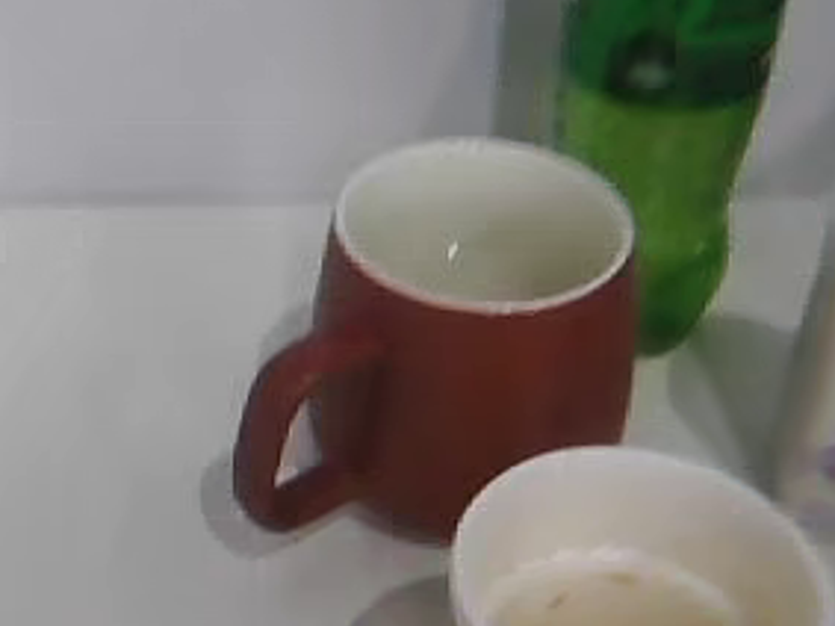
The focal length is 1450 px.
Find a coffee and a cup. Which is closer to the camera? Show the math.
Coffee: at (582, 618), depth ≈ 31.4 cm
Cup: at (464, 352), depth ≈ 35.6 cm
Compare the depths: 31.4 < 35.6
Closer to the camera: coffee
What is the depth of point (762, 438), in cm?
43.5
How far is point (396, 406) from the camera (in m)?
0.372
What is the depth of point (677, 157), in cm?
41.6
